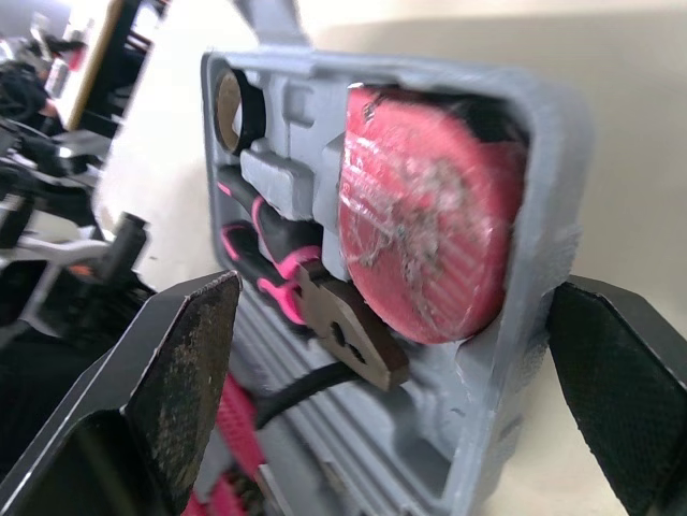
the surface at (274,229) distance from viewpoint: 16.3 centimeters
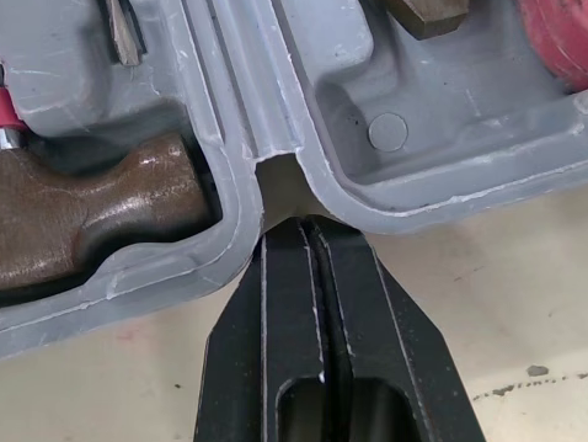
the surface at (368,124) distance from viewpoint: 9.9 centimeters
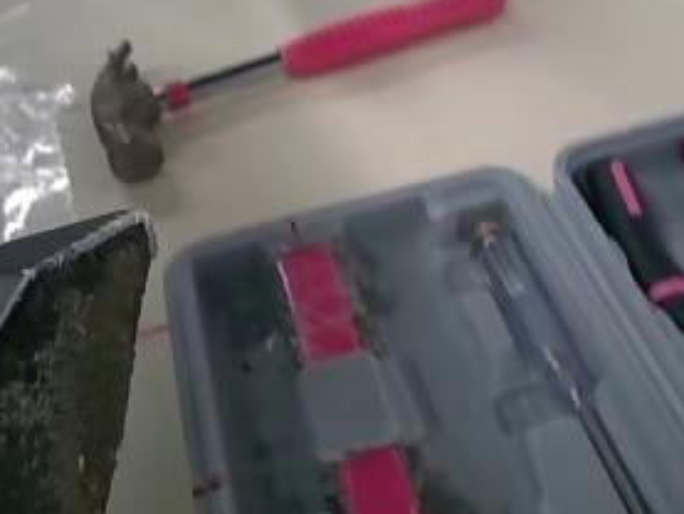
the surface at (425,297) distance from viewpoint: 29.6 centimeters
